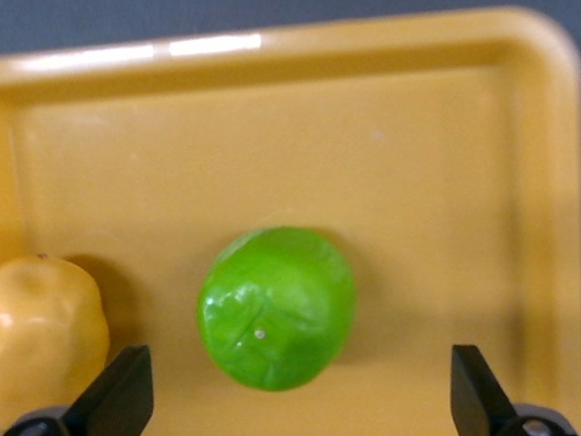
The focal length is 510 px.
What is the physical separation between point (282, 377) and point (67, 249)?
159mm

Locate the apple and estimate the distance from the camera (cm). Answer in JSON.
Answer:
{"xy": [276, 307], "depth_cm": 22.3}

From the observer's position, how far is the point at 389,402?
29.6cm

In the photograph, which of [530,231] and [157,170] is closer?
[530,231]

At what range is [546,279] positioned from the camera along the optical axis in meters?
0.249

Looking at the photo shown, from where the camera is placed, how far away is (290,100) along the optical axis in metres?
0.271

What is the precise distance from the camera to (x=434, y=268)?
0.277m

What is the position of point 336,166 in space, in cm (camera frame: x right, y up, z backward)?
(2.5, 2.8, -27.5)

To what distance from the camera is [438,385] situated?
28.9 cm

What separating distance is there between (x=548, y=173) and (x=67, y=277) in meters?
0.249

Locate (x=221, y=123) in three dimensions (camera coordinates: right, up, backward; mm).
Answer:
(-37, 52, -280)

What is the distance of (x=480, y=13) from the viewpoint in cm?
22.2

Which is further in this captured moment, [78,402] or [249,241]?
[249,241]

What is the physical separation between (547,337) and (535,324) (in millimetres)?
10

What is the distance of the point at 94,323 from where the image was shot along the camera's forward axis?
28.4 cm

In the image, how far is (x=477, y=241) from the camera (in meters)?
0.270

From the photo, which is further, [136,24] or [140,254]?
[140,254]

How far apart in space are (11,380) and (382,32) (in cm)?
24.6
